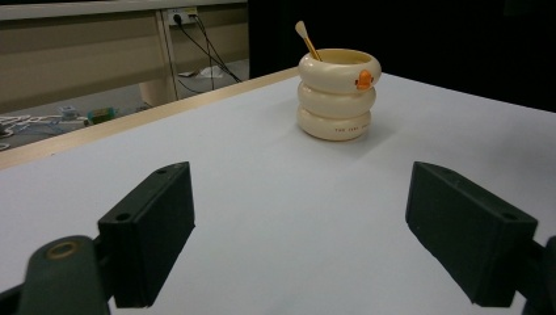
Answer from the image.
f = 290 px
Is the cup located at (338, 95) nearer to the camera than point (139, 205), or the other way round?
Point (139, 205), by the look of it.

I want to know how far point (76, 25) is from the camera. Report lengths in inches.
The camera is 50.5 inches from point (76, 25).

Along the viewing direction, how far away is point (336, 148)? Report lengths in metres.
I'd estimate 0.365 metres.

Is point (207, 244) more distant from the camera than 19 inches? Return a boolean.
false

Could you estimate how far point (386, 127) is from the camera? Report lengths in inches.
Estimated at 16.4 inches.

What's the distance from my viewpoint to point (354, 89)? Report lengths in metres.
Around 0.333 metres.

